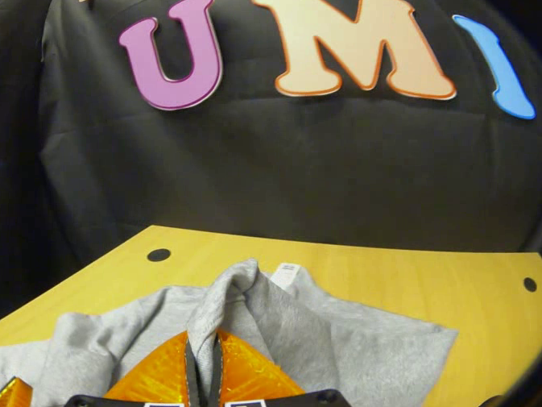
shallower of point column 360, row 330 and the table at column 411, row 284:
point column 360, row 330
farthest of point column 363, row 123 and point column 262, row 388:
point column 363, row 123
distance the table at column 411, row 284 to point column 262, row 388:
44 cm
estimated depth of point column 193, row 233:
67 cm
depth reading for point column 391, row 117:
46 cm
